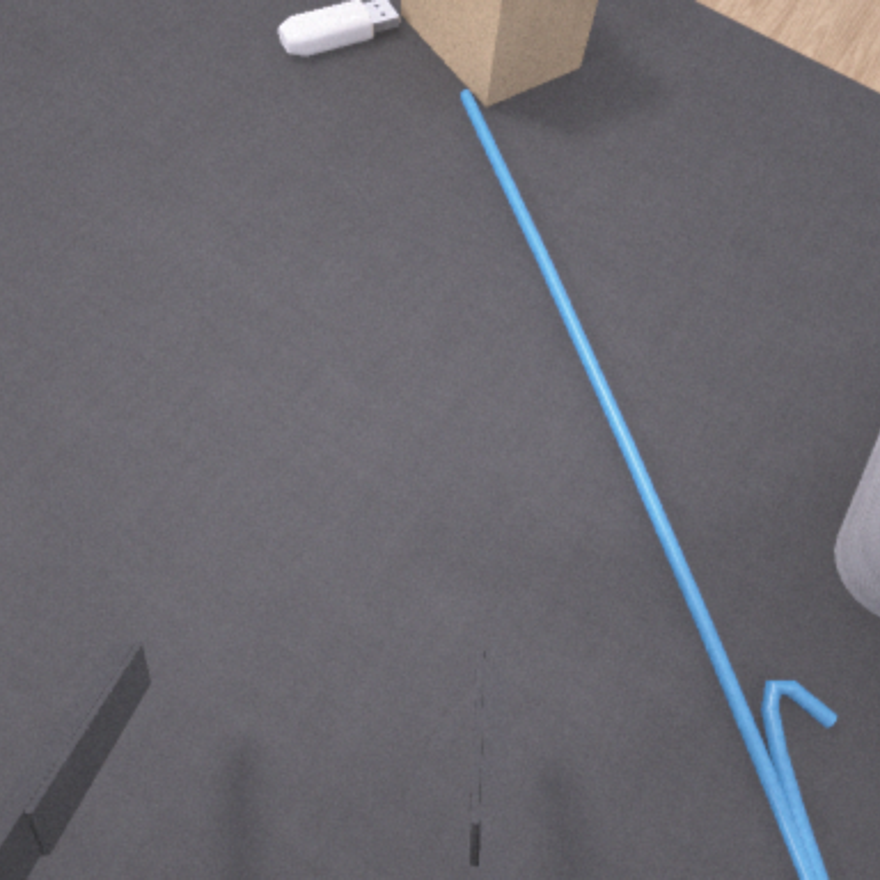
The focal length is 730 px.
Prompt: Is the spot at pixel x=427, y=221 leftward or rightward of the gripper?
Response: Right.

Prompt: Q: how far are the fingertips from the USB stick at x=335, y=26? Measure in cm. A rough figure will do. Say it as you would aloud.
Response: Twenty-five centimetres.

Prompt: Horizontal alignment with the spot at pixel x=466, y=317 requires moving which way, left or right?
Response: Right.

